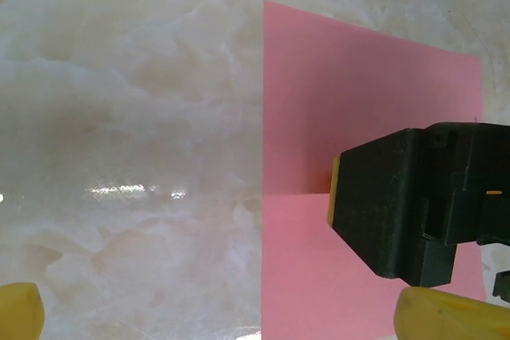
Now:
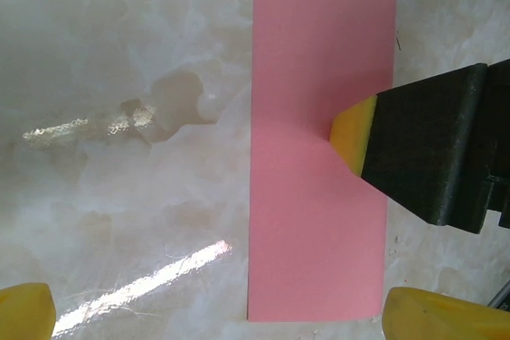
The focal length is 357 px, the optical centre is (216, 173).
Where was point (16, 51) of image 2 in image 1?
[251, 142]
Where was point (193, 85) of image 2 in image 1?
hidden
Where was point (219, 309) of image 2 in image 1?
out of view
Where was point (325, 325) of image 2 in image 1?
out of view
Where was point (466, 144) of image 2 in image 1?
moved
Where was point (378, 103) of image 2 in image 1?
moved
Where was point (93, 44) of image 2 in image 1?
[293, 143]
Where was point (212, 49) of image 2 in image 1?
hidden
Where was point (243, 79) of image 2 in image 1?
hidden
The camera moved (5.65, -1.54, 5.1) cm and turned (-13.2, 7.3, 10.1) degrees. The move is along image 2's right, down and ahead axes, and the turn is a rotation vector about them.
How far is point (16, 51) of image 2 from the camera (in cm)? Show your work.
Match in image 1: (251, 142)
Lens distortion: small
Without the rotation = (251, 142) rotated by (13.2, -7.3, -10.1) degrees = (192, 55)
Shift in x = 192 - 16 = 176 px
Pixels from centre = 192 - 216 = -24 px
Depth = (focal length * move right - pixels from centre * move ahead) / shift = (357 * 5.65 - (-24) * 5.1) / 176 = (2017.05 - (-122.4)) / 176 = 2139.45 / 176 = 12.2 cm
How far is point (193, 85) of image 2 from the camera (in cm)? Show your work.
Match in image 1: hidden, so can't triangulate
Depth ~ 15.9 cm
